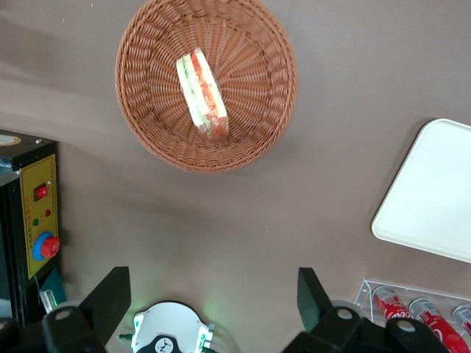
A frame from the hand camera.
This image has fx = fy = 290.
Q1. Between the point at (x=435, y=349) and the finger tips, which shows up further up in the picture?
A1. the finger tips

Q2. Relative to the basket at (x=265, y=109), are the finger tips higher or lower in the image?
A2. lower

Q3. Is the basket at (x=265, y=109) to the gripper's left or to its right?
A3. right

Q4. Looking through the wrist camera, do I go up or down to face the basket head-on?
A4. up

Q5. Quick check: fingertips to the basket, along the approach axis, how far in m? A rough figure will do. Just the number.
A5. 0.37

